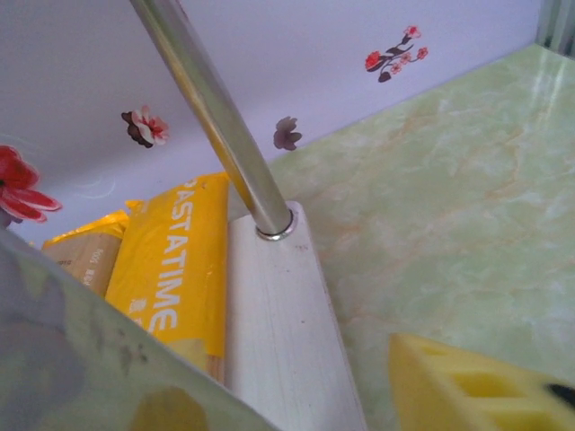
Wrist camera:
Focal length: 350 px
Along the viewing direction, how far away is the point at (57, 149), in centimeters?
33.5 cm
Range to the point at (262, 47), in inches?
12.7 in
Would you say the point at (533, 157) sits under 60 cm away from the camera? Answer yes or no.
yes
